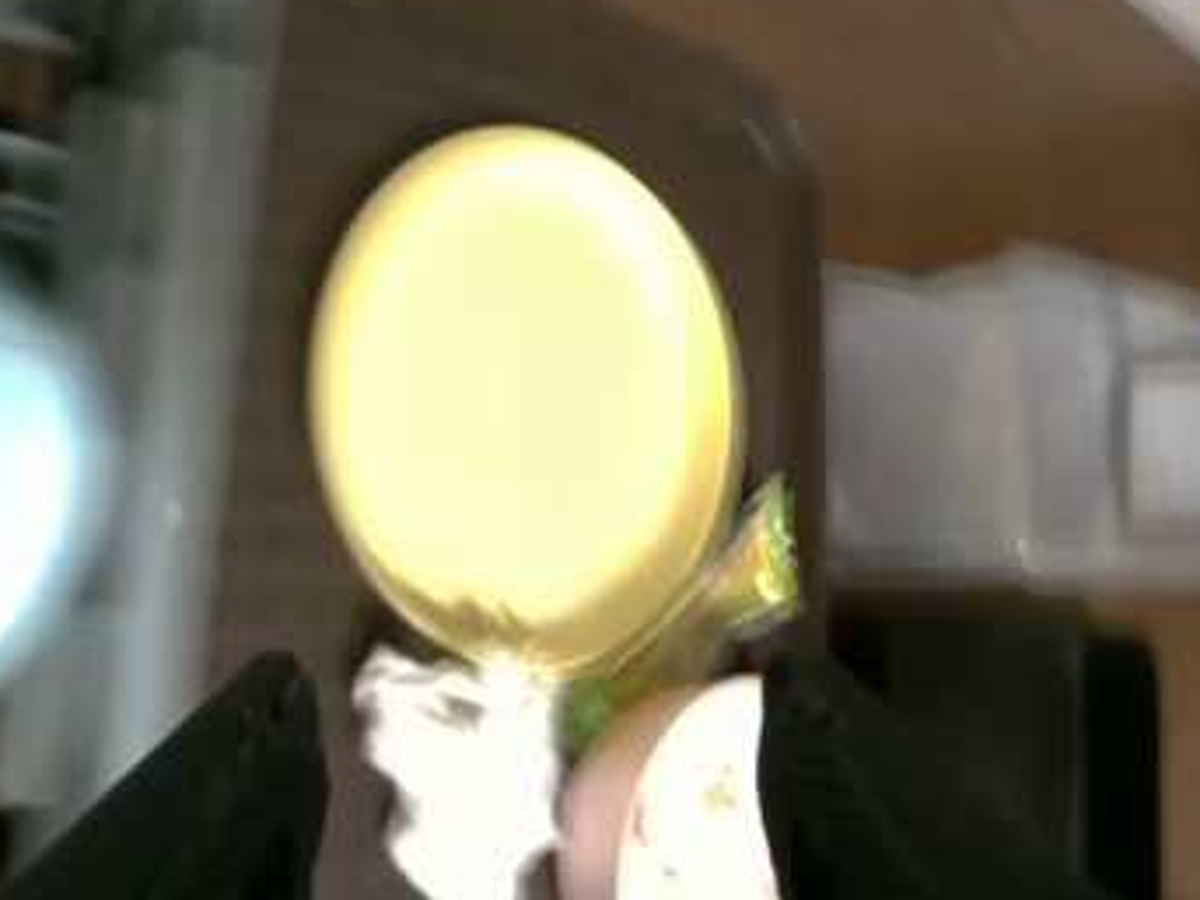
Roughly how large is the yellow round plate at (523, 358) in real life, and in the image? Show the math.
Real span ≈ 18.3 cm
Opposite edges: (524, 127), (524, 656)
Span in pixels = 656 − 127 = 529 px
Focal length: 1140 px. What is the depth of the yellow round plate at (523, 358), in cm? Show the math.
Distance from the camera = focal length × real span ÷ span in pixels = 1140 × 18.3 ÷ 529 = 39.4 cm
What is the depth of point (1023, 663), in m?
0.604
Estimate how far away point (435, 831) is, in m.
0.340
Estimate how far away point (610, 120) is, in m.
0.455
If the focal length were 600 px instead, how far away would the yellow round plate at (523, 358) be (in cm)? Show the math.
Distance from the camera = focal length × real span ÷ span in pixels = 600 × 18.3 ÷ 529 = 20.8 cm
